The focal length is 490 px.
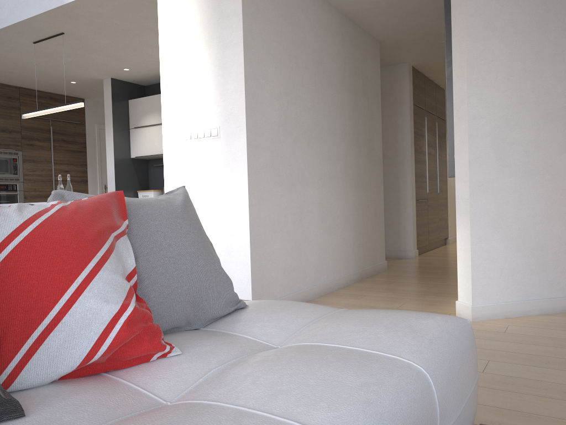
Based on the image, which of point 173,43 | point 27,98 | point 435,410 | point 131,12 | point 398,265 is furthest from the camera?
point 27,98

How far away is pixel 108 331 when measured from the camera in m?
1.05

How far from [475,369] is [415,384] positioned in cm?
52

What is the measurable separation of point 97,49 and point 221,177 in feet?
9.82

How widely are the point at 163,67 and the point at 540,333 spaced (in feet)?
9.82

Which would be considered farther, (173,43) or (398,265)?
(398,265)

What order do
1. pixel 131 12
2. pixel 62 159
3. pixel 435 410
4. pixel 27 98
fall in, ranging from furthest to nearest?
pixel 62 159
pixel 27 98
pixel 131 12
pixel 435 410

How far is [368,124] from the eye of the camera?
5025mm

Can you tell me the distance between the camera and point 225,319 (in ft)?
4.95

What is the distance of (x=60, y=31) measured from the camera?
15.6ft

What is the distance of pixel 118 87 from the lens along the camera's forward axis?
6.61 meters

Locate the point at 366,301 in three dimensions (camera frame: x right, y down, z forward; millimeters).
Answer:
(641, 683, 3750)

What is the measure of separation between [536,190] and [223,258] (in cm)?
211

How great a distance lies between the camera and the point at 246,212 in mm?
3214

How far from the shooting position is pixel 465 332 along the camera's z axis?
1.45m

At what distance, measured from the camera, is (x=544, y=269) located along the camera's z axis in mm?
3199

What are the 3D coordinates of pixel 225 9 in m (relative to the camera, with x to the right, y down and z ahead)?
(-0.38, -1.34, 3.24)

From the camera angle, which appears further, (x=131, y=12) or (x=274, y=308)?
(x=131, y=12)

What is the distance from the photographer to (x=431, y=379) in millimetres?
1106

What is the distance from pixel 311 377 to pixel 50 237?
2.07 feet

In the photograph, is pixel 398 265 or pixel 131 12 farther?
pixel 398 265

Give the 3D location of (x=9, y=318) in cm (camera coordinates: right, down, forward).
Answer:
(-53, 20, 94)

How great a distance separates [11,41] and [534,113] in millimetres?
4868
